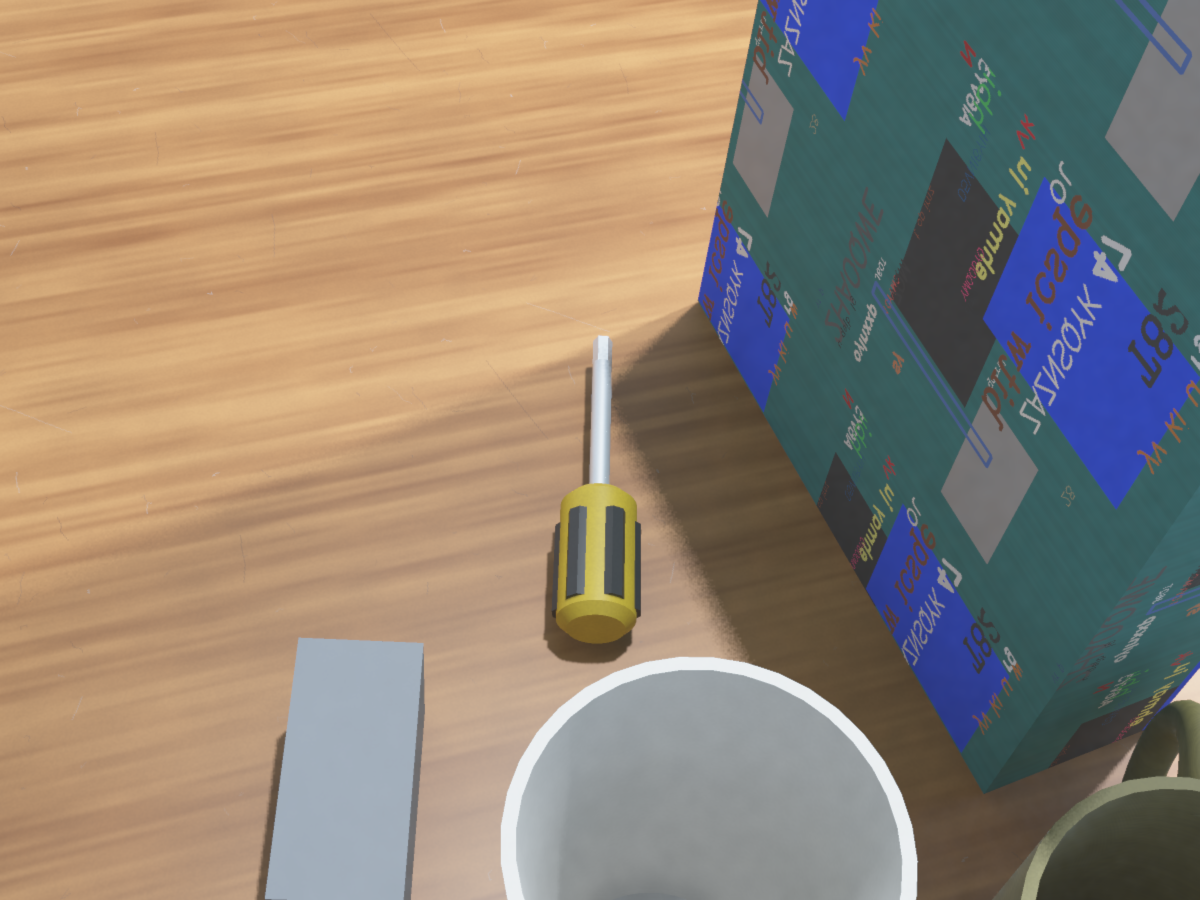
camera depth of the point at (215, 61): 585 mm
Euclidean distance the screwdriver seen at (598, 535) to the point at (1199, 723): 166 mm
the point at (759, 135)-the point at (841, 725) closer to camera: the point at (841, 725)
